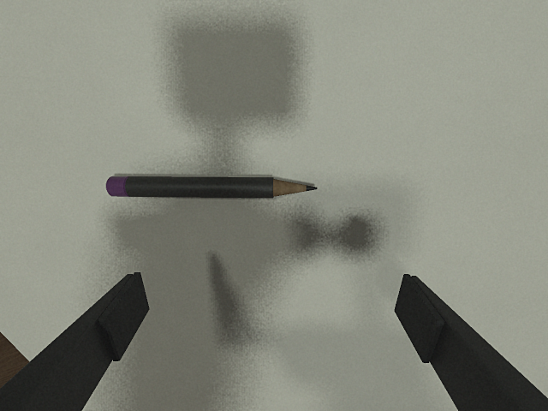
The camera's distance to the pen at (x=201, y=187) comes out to 13 centimetres.
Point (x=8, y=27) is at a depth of 12 centimetres.
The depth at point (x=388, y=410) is 19 centimetres.
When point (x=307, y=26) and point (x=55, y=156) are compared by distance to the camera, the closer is point (x=307, y=26).
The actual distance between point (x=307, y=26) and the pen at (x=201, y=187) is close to 9 centimetres.
